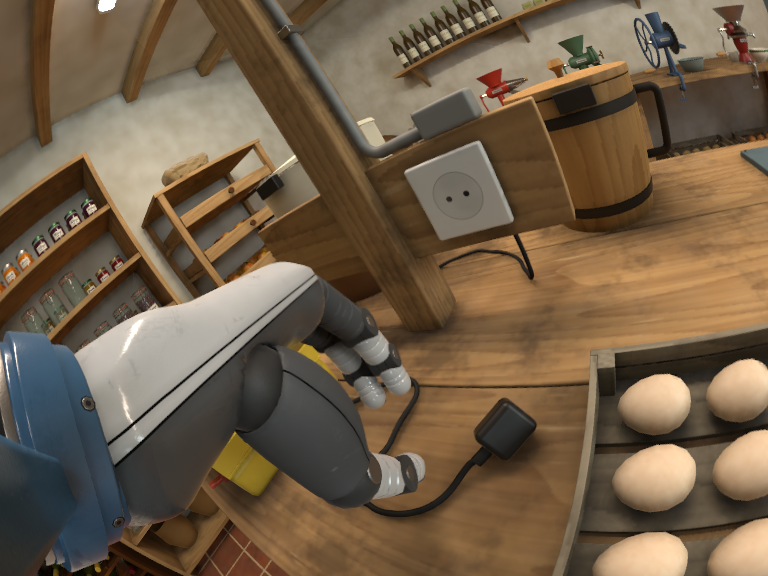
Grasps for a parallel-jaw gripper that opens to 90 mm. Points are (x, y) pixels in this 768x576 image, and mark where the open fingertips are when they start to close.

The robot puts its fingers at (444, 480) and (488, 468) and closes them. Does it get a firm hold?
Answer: No

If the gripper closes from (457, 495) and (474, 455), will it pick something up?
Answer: No

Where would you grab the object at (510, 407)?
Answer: [[456, 448], [492, 493]]

